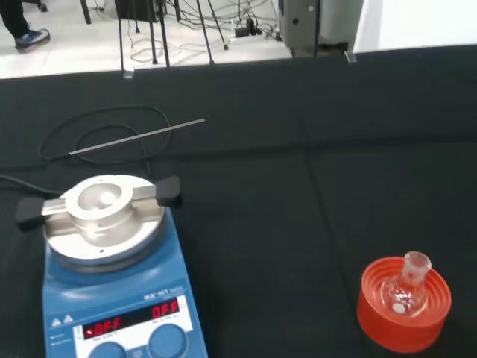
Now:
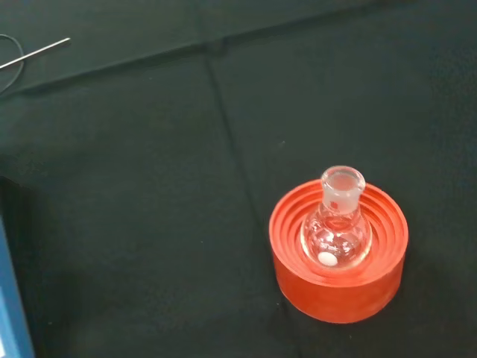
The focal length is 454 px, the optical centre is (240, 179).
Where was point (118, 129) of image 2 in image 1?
[243, 195]
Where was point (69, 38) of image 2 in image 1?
[204, 119]
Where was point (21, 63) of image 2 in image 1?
[169, 132]
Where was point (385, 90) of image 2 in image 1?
[438, 202]
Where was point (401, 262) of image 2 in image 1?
[444, 318]
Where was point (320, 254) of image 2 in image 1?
[394, 304]
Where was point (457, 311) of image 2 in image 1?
[475, 357]
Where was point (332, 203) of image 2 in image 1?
[409, 273]
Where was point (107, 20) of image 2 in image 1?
[231, 111]
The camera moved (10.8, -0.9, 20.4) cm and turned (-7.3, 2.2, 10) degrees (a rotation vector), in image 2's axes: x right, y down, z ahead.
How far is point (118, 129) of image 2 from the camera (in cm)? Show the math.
Match in image 1: (243, 195)
Lens distortion: small
With the camera's turn undone = (243, 195) rotated by (7.3, -2.2, -10) degrees = (223, 138)
Shift in x = 223 − 118 = 105 px
Pixels from centre = 223 − 240 = -17 px
Depth = (focal length × move right − pixels from centre × move ahead) ÷ shift = (454 × 10.8 − (-17) × 20.4) ÷ 105 = (4903.2 − (-346.8)) ÷ 105 = 5250 ÷ 105 = 50.0 cm
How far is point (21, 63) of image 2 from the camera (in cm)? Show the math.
Match in image 1: (169, 132)
Lens distortion: small
With the camera's turn undone = (169, 132) rotated by (7.3, -2.2, -10) degrees = (137, 87)
Shift in x = 137 − 21 = 116 px
Pixels from centre = 137 − 240 = -103 px
Depth = (focal length × move right − pixels from centre × move ahead) ÷ shift = (454 × 10.8 − (-103) × 20.4) ÷ 116 = (4903.2 − (-2101.2)) ÷ 116 = 7004.4 ÷ 116 = 60.4 cm
